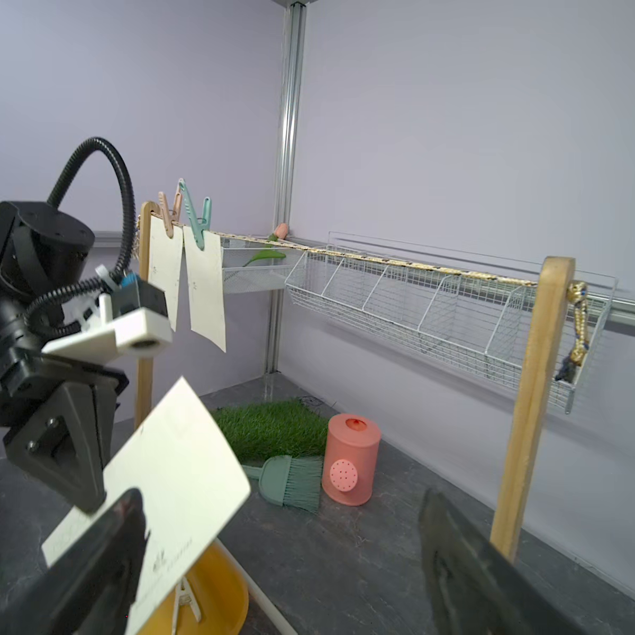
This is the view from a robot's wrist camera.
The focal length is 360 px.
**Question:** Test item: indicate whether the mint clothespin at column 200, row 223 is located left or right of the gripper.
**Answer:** Looks like left.

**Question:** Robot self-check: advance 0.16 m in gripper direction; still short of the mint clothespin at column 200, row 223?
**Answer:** yes

